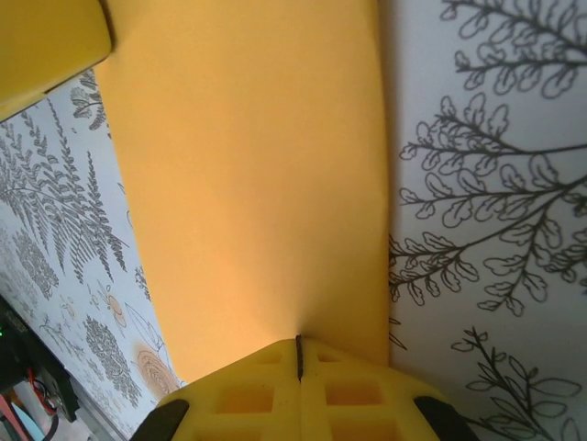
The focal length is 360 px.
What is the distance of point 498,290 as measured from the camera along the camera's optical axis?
5.7 centimetres

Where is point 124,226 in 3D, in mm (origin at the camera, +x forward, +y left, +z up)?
(133, 64, -2)

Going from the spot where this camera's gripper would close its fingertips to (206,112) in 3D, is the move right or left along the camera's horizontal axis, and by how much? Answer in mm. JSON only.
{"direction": "left", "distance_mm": 22}

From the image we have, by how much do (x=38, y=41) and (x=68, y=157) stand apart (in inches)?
2.92

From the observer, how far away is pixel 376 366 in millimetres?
75

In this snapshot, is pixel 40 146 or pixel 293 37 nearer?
pixel 293 37

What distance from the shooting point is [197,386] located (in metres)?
0.067

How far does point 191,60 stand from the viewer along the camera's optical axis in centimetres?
7.9

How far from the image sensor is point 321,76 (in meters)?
0.061

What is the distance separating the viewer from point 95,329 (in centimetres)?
20.7

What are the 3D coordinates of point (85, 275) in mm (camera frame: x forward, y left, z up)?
(181, 108, -28)

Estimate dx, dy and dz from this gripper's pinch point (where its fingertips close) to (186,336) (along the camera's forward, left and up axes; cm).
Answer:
(3.7, 4.1, -0.7)

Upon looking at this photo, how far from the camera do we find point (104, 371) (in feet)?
0.754

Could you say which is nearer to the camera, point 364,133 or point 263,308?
point 364,133

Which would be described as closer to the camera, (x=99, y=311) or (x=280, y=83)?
(x=280, y=83)

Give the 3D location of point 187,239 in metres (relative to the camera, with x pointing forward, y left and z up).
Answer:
(0.105, 0.032, -0.006)

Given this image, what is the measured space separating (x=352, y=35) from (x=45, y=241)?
0.717 feet

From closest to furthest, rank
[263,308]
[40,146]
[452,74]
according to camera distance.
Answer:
[452,74] < [263,308] < [40,146]

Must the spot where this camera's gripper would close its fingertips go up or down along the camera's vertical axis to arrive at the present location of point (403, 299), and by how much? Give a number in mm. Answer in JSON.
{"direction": "up", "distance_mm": 20}

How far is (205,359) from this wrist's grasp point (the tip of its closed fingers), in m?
0.049

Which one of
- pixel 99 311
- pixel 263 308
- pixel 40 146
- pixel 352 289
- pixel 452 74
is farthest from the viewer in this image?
pixel 99 311

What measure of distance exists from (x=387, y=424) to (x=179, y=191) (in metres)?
0.075

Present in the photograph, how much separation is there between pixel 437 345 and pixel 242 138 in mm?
58

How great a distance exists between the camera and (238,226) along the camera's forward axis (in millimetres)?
89

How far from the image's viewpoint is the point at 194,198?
9.6 cm
